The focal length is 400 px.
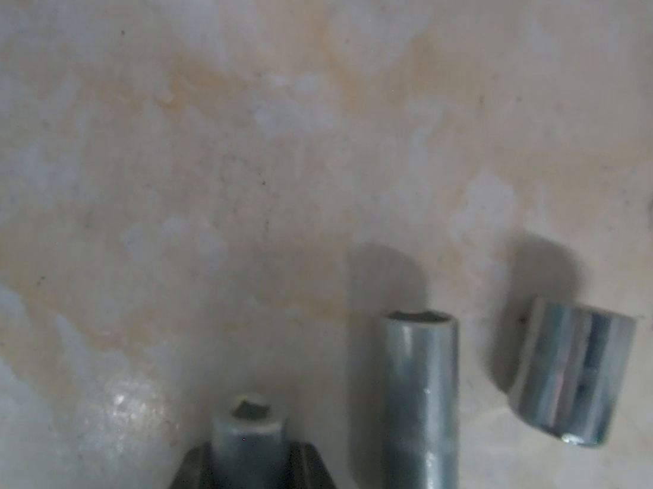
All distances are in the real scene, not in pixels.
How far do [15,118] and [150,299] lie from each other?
0.171ft

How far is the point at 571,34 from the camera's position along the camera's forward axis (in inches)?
3.94

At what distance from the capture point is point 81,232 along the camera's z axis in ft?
0.288

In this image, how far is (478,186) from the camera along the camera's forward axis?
0.099m

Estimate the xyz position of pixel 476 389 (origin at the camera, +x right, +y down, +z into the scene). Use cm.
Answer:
(3.4, 3.2, 10.2)

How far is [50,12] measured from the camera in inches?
3.31

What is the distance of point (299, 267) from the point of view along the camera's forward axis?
95mm

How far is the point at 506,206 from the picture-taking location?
0.100 metres

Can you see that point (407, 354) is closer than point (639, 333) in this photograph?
Yes

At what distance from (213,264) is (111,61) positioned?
2.02 inches

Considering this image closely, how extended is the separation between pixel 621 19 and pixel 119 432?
14.7 centimetres

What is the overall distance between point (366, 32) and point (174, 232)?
0.205 feet

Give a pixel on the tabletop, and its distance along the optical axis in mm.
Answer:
(75,127), 86 mm

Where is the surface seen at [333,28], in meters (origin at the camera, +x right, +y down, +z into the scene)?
(0.001, -0.047, 0.093)

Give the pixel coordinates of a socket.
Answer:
[248,435]

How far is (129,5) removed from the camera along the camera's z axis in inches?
3.40

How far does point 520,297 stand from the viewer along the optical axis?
10.2 cm
